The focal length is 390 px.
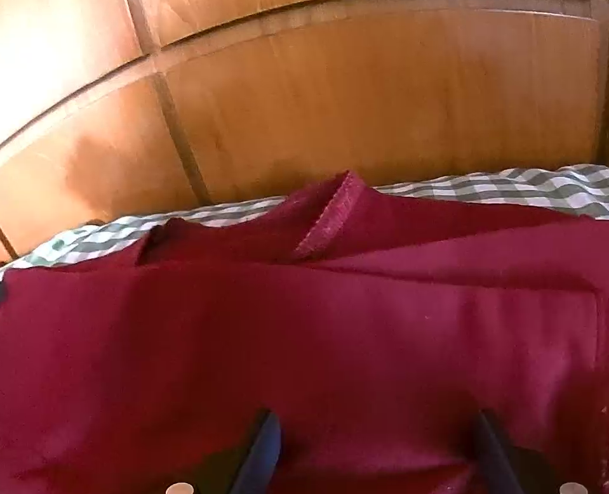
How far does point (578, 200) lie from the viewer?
0.209 metres

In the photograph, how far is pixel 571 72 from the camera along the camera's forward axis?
0.248m

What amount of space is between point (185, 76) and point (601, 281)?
354mm

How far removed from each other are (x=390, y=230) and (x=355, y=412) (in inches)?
3.82

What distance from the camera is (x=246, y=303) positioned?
156 mm

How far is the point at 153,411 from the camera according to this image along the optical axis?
136mm

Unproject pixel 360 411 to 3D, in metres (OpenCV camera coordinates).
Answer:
(0.017, 0.052, 0.114)

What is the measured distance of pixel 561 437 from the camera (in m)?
0.093

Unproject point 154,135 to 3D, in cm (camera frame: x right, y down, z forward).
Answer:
(-15.6, -11.8, 37.2)

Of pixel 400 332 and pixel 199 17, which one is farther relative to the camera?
pixel 199 17

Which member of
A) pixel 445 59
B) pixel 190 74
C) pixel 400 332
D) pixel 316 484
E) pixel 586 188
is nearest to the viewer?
pixel 316 484

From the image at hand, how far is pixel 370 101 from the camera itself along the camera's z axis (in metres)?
0.313

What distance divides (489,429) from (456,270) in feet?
0.239

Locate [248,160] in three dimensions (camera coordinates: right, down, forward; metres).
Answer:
(-0.055, -0.084, 0.370)

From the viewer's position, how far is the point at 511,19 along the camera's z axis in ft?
0.789

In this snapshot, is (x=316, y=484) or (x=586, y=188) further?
(x=586, y=188)

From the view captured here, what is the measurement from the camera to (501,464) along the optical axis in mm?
72

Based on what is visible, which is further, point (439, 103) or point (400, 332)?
point (439, 103)

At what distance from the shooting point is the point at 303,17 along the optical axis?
11.07 inches

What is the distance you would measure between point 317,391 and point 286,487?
1.34 inches

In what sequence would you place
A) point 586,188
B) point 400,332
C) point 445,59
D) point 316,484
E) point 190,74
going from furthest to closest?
point 190,74 → point 445,59 → point 586,188 → point 400,332 → point 316,484

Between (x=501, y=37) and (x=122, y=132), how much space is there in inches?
14.34

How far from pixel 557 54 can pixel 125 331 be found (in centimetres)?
35.3
